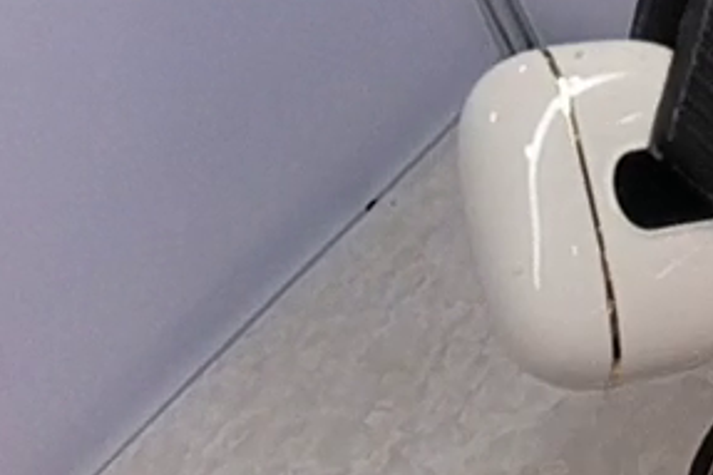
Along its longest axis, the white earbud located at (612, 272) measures 2 inches.
